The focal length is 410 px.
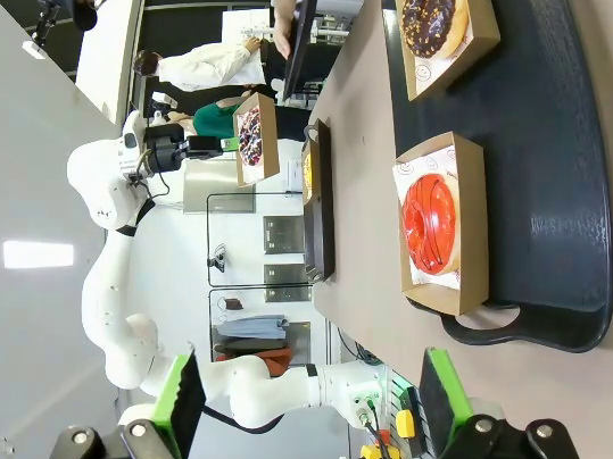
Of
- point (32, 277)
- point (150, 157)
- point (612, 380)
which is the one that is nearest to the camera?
point (612, 380)

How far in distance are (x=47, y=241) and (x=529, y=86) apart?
312.5cm

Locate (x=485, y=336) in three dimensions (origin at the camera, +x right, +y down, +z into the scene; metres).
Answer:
(0.125, 0.074, 0.263)

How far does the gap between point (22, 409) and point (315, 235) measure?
7.498 ft

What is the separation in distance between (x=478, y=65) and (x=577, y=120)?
12.8 centimetres

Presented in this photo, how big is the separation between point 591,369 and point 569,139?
140 mm

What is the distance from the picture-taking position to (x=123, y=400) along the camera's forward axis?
367.6 centimetres

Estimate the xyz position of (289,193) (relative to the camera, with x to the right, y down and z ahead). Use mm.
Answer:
(-180, -379, 4349)

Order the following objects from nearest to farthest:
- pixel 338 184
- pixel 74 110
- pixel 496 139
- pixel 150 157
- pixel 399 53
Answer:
pixel 496 139, pixel 399 53, pixel 150 157, pixel 338 184, pixel 74 110

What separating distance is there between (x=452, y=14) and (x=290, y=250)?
13.234 ft

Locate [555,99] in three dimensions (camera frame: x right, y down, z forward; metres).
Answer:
(0.157, -0.084, 0.220)

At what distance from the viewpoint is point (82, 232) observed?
3.221 m

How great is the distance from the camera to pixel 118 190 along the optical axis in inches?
28.37

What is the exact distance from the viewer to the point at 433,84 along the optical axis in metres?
0.341

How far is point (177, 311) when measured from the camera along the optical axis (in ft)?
13.466

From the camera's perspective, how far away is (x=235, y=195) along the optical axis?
4293 mm

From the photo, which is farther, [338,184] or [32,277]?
[32,277]

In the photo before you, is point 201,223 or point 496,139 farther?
point 201,223

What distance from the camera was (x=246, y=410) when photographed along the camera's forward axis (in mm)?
933

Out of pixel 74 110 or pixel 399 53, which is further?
pixel 74 110

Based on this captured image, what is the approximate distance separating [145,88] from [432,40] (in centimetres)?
465.6

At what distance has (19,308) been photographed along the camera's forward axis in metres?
2.142

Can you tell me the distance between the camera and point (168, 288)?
411.6 centimetres
